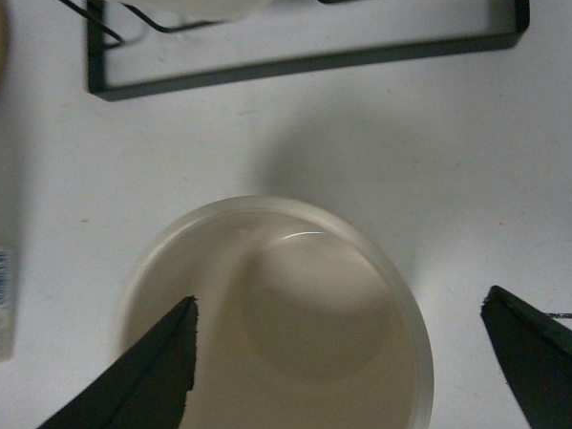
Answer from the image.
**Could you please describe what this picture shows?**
A close view down into a round, cream-coloured container on a pale surface, with dark gripper fingers at the lower edges and a dark-framed item near the top.

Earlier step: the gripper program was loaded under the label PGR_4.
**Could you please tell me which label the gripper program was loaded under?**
PGR_4

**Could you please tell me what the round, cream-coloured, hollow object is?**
An open cup or bowl

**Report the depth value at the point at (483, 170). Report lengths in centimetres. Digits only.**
17.2

